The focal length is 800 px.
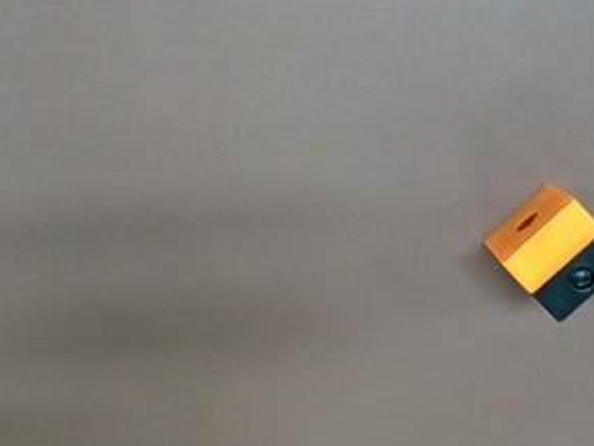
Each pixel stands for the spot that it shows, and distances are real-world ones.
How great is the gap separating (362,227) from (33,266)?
281mm

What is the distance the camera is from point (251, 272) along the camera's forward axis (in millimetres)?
672

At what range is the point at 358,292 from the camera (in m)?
0.672

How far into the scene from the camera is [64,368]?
698 mm

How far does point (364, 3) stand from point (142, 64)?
0.185 meters

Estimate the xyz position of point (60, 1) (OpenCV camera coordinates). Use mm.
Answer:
(-190, -178, 631)

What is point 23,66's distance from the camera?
64.4 cm

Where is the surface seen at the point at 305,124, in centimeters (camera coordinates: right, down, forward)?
(0.7, -8.0, 64.4)

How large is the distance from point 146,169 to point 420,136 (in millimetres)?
226

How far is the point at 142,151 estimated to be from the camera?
2.146ft

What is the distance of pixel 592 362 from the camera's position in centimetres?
67.6

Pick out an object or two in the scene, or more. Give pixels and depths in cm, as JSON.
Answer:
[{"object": "orange block", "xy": [547, 235], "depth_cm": 58.0}]

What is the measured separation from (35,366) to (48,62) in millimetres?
263

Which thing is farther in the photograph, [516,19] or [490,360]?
[490,360]

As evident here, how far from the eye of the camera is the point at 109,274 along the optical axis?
678 mm

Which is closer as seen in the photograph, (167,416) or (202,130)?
(202,130)

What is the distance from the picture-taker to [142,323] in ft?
2.250

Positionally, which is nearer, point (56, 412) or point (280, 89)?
point (280, 89)
